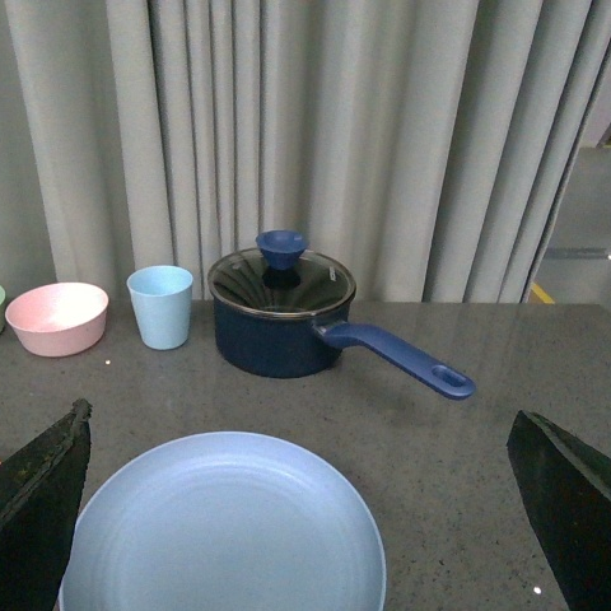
### Along the viewing direction, how far away is the blue plate at pixel <228, 522>? (Unit: mm) Just the number.
401

### Say whether the arm needs to shift left or right to align with the blue plate at pixel <228, 522>.
left

### In the camera on the hand, the blue plate at pixel <228, 522> is how much up or down from the gripper center line? (Unit: mm) Just the number. Positive means up.
-276

